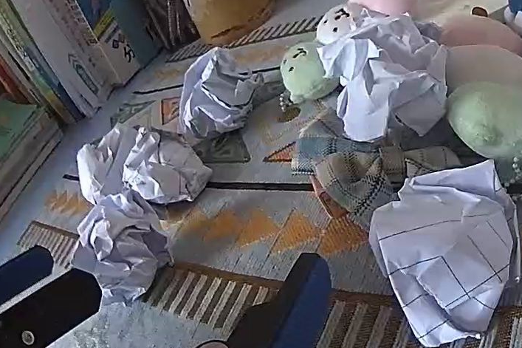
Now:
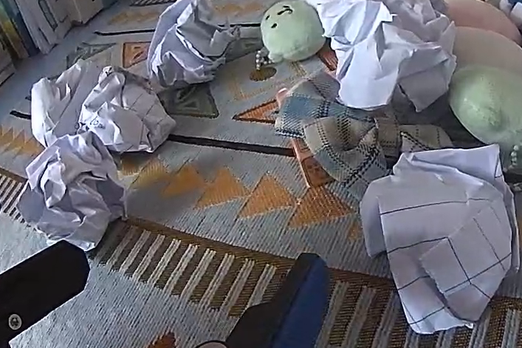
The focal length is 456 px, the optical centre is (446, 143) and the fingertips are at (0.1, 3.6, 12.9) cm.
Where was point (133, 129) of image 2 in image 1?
[172, 182]
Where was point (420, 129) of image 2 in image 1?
[425, 153]
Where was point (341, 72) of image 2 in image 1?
[341, 109]
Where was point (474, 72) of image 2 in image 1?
[468, 91]
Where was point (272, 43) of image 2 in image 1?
[292, 86]
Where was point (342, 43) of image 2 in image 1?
[346, 80]
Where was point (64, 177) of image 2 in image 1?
[110, 233]
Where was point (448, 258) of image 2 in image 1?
[444, 275]
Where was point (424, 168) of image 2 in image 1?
[423, 191]
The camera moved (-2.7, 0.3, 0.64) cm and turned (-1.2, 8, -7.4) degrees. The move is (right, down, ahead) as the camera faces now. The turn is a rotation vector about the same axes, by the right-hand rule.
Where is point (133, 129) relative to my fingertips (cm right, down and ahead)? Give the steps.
Match in image 1: (172, 182)
Lens distortion: too large to triangulate
Depth by eye ≈ 20.2 cm
Right of the camera ≈ -16.7 cm
Down from the camera ≈ -0.7 cm
From the fingertips = (right, down, depth) - fingertips = (-16.7, -0.7, 20.2) - (0.1, 3.6, 12.9) = (-16.8, -4.3, 7.3) cm
Is that point where the fingertips would close? no
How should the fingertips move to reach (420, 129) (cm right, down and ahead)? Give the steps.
Match in image 1: (425, 153)
Lens distortion: small
With the camera's turn undone = (425, 153) rotated by (1.2, -8, 7.4) degrees = (360, 137)
Disparity in x = 360 - 420 = -60 px
Pixels from centre = 360 - 446 = -86 px
Depth = (focal length × move right - pixels from centre × move ahead) / disparity = (456 × (-2.7) - (-86) × 0.64) / (-60) = (-1231.2 - (-55.04)) / (-60) = -1176.16 / (-60) = 19.6 cm
Right of the camera = (x - centre x) × depth / focal length = (420 - 446) × 19.6 / 456 = -1.1 cm
Down from the camera = (y - centre y) × depth / focal length = (129 - 143) × 19.6 / 456 = -0.6 cm
From the fingertips = (right, down, depth) - fingertips = (-1.1, -0.6, 19.6) - (0.1, 3.6, 12.9) = (-1.2, -4.2, 6.7) cm
Is that point where the fingertips would close? no
